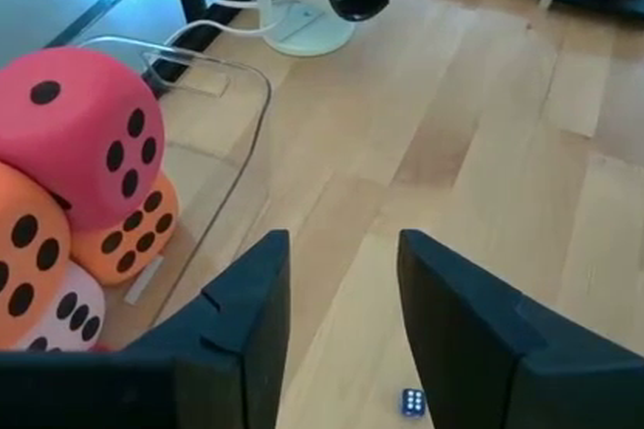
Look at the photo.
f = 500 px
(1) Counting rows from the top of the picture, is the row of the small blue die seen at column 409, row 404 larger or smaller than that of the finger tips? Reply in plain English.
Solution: The row number is larger for the small blue die seen at column 409, row 404.
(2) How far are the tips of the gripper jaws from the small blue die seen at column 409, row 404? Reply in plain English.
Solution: The separation between the fingertips and the small blue die seen at column 409, row 404 measures 24.7 cm.
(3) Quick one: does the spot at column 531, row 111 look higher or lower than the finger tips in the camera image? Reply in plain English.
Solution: The spot at column 531, row 111 is higher in the camera image.
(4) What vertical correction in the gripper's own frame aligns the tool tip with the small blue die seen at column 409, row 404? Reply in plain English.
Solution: The up/down move of the end effector in its own frame that lines it up with the small blue die seen at column 409, row 404 is 19.1 cm down.
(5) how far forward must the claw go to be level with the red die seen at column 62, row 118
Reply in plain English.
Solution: The along-axis distance from the fingertips to the red die seen at column 62, row 118 works out to 14.6 cm.
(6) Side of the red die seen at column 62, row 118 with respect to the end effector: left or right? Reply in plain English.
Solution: From the hand's current position, the red die seen at column 62, row 118 is to the left.
